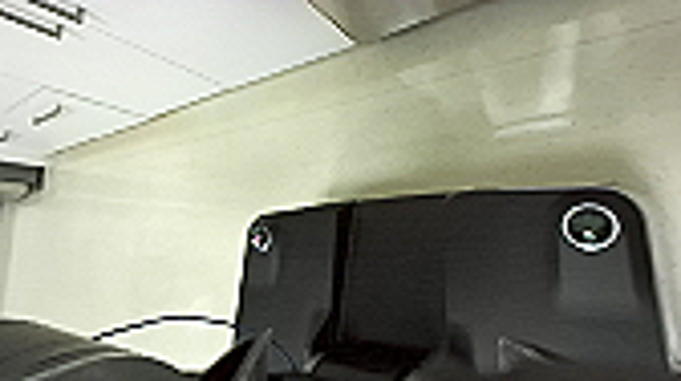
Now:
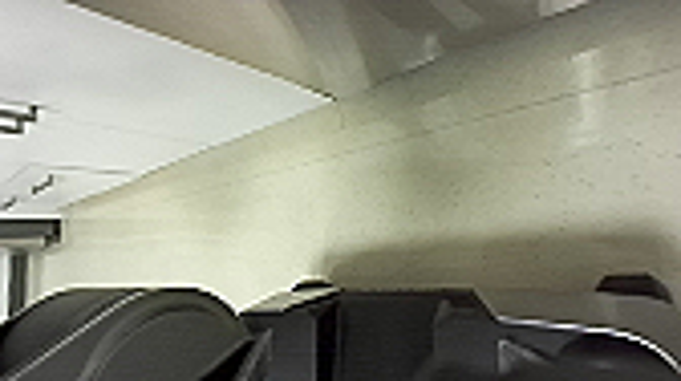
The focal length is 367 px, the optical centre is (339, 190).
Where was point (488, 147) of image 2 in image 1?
[489, 92]
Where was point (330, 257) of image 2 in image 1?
[334, 192]
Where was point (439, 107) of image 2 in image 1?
[449, 57]
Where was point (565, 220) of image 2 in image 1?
[549, 152]
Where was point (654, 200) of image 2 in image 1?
[623, 133]
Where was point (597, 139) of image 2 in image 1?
[582, 85]
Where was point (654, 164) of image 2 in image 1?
[625, 104]
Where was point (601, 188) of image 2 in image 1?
[582, 124]
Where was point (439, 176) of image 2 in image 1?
[444, 117]
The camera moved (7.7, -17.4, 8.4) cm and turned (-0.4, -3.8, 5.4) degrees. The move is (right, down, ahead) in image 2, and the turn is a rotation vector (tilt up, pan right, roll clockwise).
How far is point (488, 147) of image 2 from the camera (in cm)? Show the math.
Match in image 1: (489, 92)
Lens distortion: small
Corrected for the turn = (489, 92) rotated by (0.4, 3.8, -5.4) degrees = (508, 71)
Shift in y = 71 − 147 = -76 px
Pixels from centre = 71 − 190 = -119 px
Depth = (focal length × move down − pixels from centre × move ahead) / shift = (367 × (-17.4) − (-119) × 8.4) / (-76) = (-6385.8 − (-999.6)) / (-76) = -5386.2 / (-76) = 70.9 cm
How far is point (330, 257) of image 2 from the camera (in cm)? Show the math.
Match in image 1: (334, 192)
Lens distortion: small
Corrected for the turn = (334, 192) rotated by (0.4, 3.8, -5.4) degrees = (358, 189)
Shift in y = 189 − 257 = -68 px
Pixels from centre = 189 − 190 = -1 px
Depth = (focal length × move down − pixels from centre × move ahead) / shift = (367 × (-17.4) − (-1) × 8.4) / (-68) = (-6385.8 − (-8.4)) / (-68) = -6377.4 / (-68) = 93.8 cm
